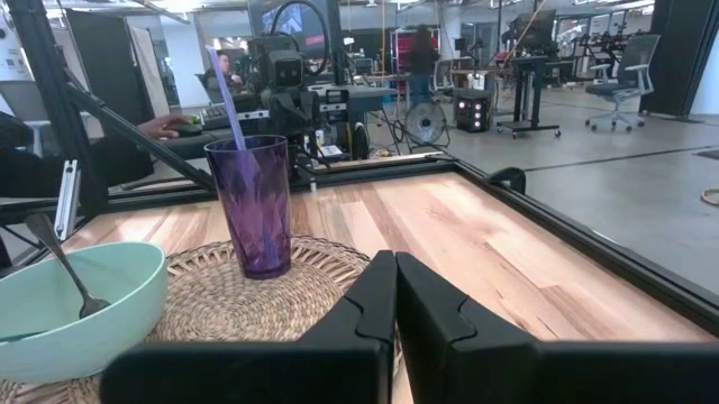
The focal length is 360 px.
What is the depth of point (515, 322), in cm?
33.5
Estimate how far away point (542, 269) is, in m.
0.413
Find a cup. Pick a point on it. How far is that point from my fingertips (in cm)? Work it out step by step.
Where the fingertips would meet: at (395, 264), depth ≈ 10.9 cm
Cup: at (251, 168), depth ≈ 37.5 cm
Ahead = object depth − fingertip depth = 37.5 − 10.9 = 26.6 cm
Right of the fingertips ≈ -12.4 cm
Down from the fingertips ≈ -5.4 cm
Distance = √(ahead² + right² + down²) = √(26.6² + (-12.4)² + (-5.4)²) = 29.8 cm
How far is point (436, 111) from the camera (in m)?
4.802
